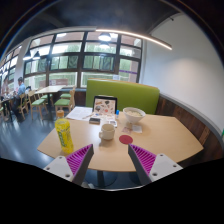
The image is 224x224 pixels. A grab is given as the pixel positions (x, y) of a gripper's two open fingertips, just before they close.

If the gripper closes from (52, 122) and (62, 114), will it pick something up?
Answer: Yes

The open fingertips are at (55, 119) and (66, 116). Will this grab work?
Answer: Yes

